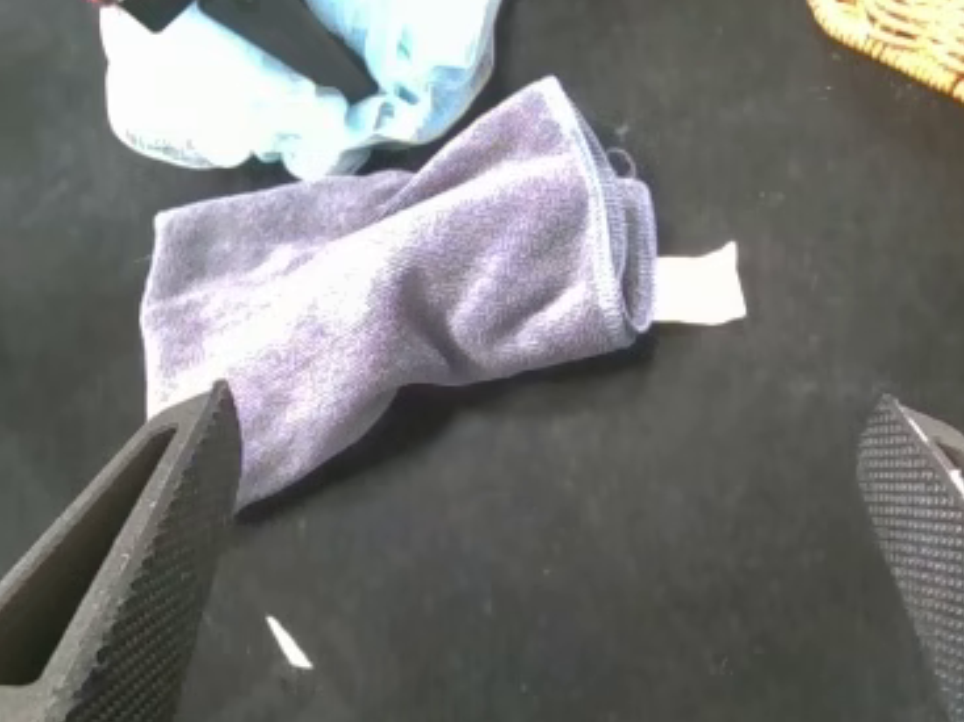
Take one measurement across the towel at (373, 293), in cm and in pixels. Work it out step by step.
Real size ≈ 17.4 cm
Opposite edges: (148, 381), (648, 188)
Apparent size = √((648 − 148)² + (381 − 188)²) = 536 px
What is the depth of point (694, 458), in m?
0.249
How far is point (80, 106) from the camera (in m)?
0.379
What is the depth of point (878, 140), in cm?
27.4
